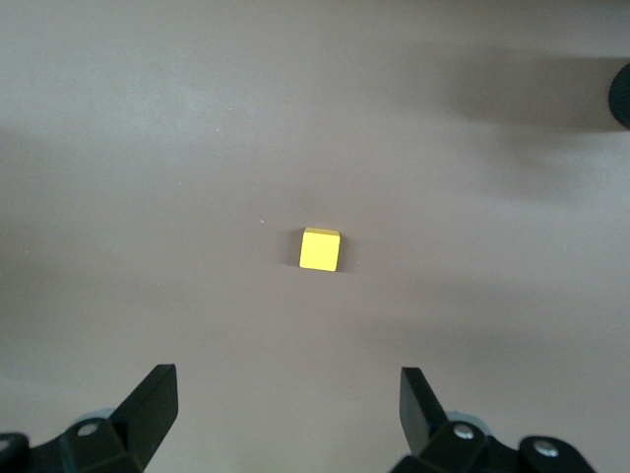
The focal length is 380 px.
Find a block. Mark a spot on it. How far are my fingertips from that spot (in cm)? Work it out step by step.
Where the fingertips would meet: pixel (292, 376), depth ~ 16.4 cm
Block: pixel (319, 248), depth ~ 51.5 cm
Ahead = object depth - fingertip depth = 51.5 - 16.4 = 35.1 cm
Right of the fingertips ~ 1.3 cm
Down from the fingertips ~ -4.5 cm
Straight-line distance = sqrt(ahead**2 + right**2 + down**2) = sqrt(35.1**2 + 1.3**2 + (-4.5)**2) = 35.4 cm
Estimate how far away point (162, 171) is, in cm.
55.7
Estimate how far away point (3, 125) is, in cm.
55.4
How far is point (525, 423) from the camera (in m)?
0.598
